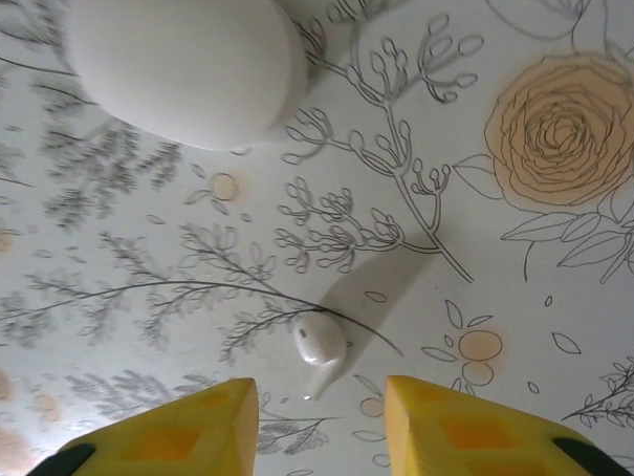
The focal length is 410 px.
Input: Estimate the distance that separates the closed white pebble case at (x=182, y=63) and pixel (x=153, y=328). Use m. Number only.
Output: 0.097
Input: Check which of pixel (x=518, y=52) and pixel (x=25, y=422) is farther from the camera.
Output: pixel (x=25, y=422)
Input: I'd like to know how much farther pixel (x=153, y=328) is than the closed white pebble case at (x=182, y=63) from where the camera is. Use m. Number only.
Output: 0.056
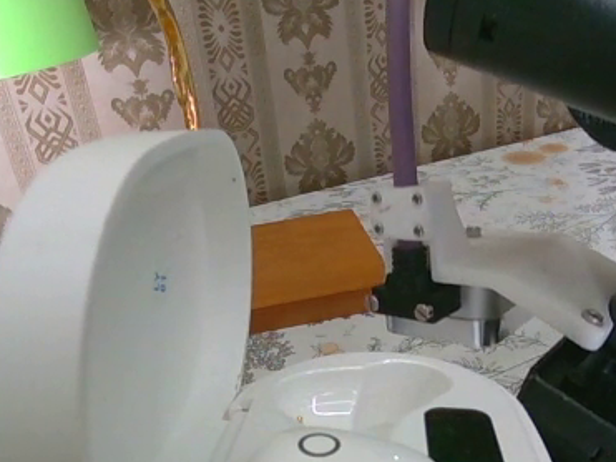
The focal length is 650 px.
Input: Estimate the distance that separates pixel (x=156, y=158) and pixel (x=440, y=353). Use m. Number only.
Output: 0.313
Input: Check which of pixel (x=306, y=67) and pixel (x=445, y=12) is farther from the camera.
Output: pixel (x=306, y=67)
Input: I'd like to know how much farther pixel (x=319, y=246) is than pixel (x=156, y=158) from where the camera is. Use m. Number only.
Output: 0.387
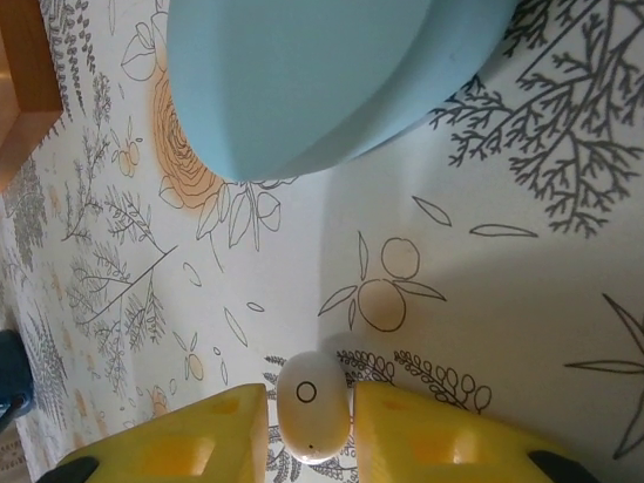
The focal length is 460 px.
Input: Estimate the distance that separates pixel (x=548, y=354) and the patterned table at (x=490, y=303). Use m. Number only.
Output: 0.011
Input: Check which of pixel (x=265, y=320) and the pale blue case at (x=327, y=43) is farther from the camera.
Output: pixel (x=265, y=320)
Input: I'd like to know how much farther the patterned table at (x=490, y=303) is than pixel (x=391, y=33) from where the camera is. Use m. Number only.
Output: 0.024
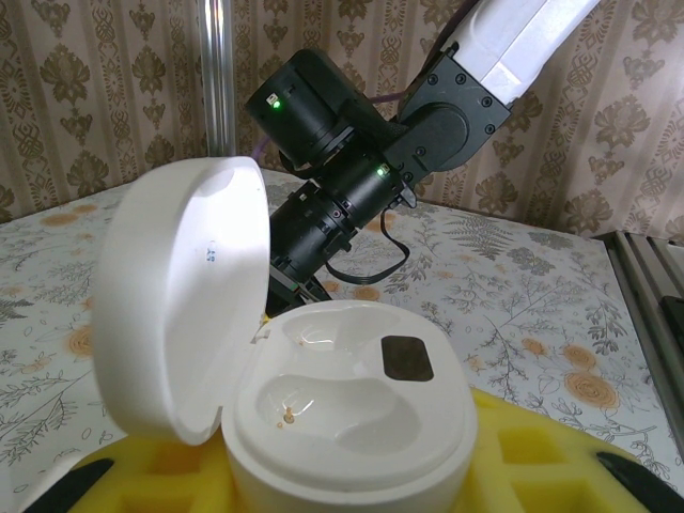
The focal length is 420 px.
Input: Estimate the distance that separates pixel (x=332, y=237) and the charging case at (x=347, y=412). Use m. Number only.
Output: 0.247
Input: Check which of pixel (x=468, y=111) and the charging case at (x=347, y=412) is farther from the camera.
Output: pixel (x=468, y=111)
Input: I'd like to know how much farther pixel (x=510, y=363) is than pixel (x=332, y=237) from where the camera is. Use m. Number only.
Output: 0.046
